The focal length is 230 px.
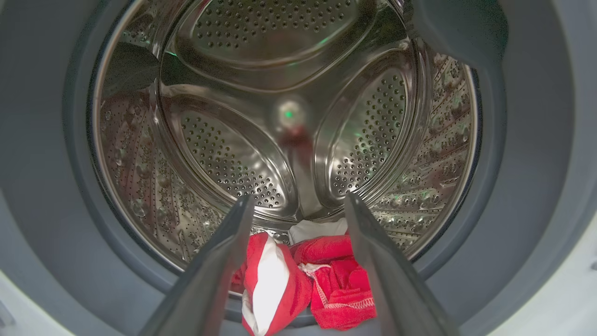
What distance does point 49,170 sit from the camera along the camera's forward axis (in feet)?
0.503

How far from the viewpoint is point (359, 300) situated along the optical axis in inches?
7.21

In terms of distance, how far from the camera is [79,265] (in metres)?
0.164

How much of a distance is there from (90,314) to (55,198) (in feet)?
0.288

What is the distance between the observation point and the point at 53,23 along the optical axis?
0.118m

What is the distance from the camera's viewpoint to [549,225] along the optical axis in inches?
4.22

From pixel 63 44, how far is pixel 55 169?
0.288 ft

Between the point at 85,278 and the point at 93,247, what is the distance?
0.092ft

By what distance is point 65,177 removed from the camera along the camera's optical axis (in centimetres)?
16.9

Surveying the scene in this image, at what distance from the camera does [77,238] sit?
17.0 centimetres

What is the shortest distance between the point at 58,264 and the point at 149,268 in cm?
7.9

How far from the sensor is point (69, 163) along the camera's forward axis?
0.571 ft

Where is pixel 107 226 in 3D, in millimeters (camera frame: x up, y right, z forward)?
(-42, -177, 204)

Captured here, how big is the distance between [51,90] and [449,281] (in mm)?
306

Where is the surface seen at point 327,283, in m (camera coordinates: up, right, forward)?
(-0.093, 0.026, 0.205)

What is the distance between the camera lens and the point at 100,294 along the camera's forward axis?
168 mm

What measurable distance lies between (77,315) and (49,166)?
10.6 centimetres

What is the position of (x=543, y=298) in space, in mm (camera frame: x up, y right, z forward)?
(-75, 156, 135)
